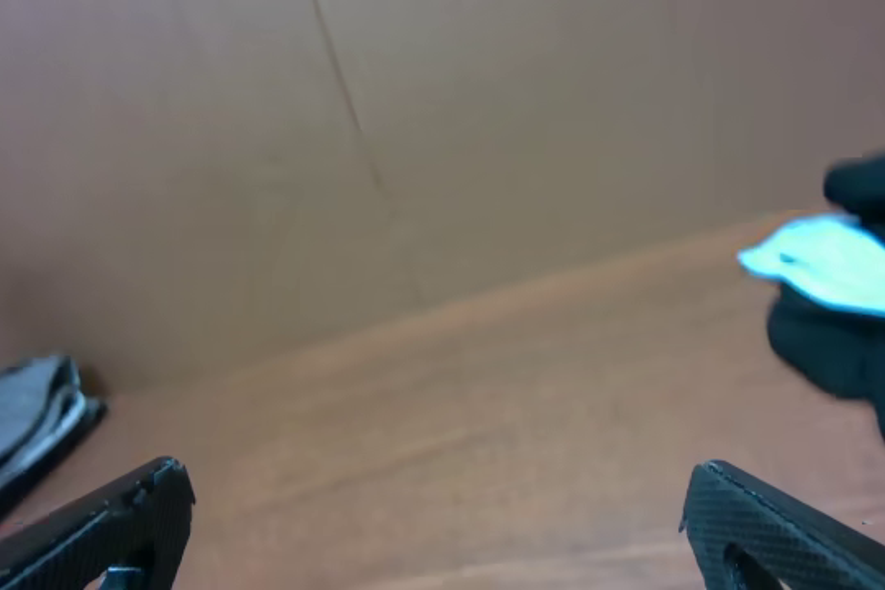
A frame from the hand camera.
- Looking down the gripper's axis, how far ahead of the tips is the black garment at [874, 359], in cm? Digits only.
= 20.7
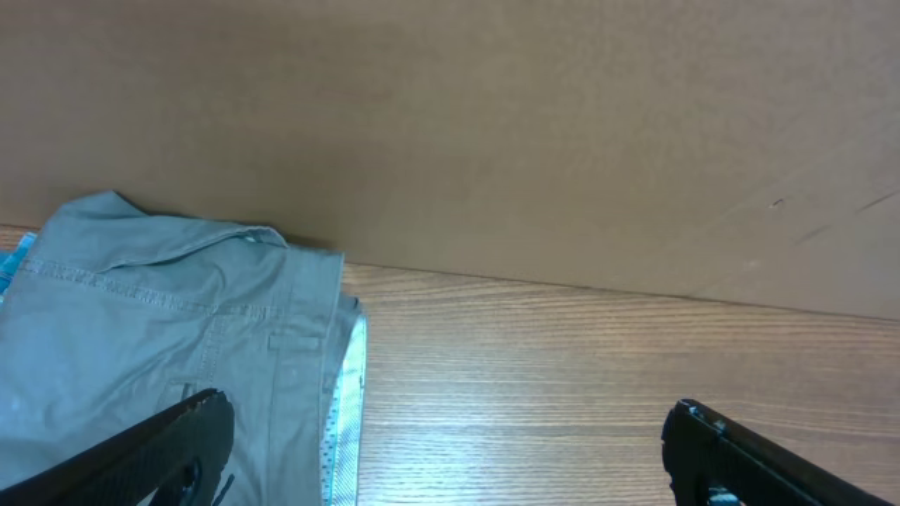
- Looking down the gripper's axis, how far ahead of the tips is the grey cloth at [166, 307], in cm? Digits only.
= 23.3
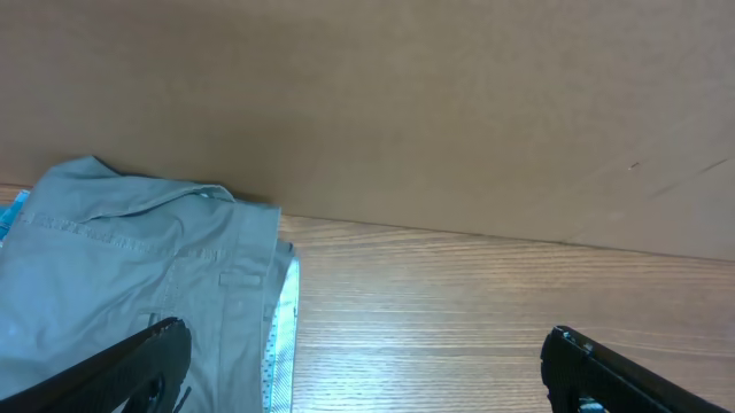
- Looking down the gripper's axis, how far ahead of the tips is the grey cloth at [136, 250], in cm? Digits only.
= 23.3
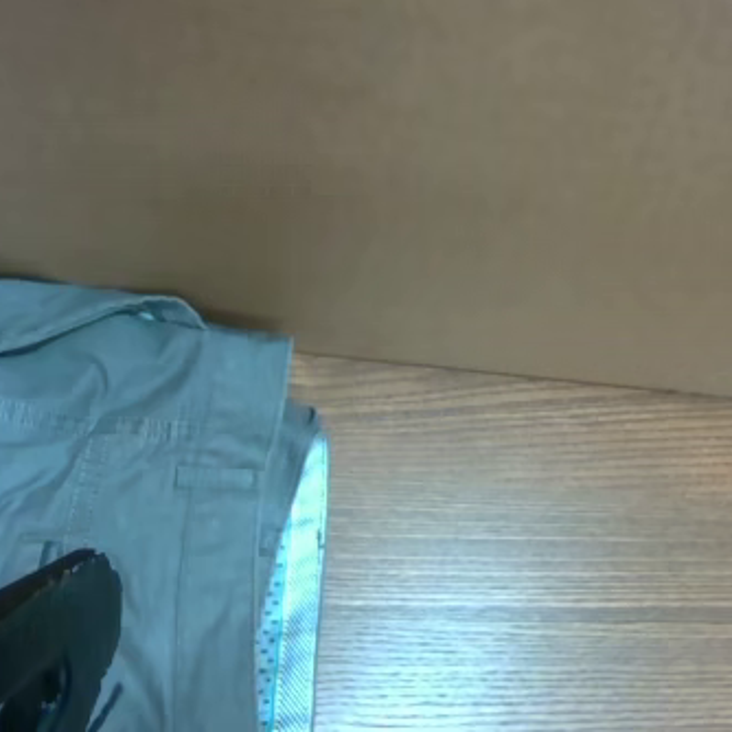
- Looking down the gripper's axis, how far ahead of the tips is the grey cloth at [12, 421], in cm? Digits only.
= 23.2
